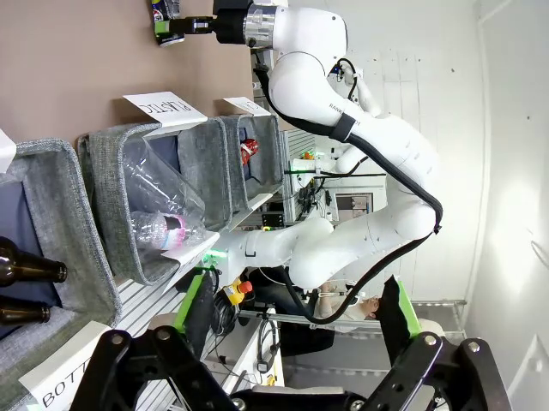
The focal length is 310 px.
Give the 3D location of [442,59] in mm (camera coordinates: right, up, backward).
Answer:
(1740, 1564, -2634)

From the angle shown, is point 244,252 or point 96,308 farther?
point 244,252

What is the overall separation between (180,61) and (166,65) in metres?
0.052

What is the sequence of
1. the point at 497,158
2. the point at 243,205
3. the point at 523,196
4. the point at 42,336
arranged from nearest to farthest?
the point at 42,336, the point at 243,205, the point at 523,196, the point at 497,158

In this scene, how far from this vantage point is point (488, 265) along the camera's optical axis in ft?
8.794

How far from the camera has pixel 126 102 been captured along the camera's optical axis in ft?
1.518

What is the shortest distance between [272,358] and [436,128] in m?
2.813

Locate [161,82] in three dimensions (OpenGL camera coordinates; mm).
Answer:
(-220, 249, -546)

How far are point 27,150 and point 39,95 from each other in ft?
0.436

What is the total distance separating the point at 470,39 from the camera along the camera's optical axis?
2434mm

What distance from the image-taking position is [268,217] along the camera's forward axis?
7.294 ft

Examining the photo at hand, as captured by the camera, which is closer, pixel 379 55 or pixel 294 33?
pixel 294 33

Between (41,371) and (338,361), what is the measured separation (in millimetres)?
3054

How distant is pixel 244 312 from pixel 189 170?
0.762 meters

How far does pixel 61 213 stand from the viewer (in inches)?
12.43

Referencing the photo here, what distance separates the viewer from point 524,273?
1938mm

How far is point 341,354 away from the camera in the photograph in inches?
112.99

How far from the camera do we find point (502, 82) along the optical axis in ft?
7.064

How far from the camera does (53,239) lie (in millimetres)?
322

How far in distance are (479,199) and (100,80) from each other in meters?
3.530

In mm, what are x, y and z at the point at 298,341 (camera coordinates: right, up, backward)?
(206, -1147, -2548)

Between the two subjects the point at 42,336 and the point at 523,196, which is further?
the point at 523,196

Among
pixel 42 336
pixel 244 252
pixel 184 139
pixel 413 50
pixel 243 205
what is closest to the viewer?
pixel 42 336
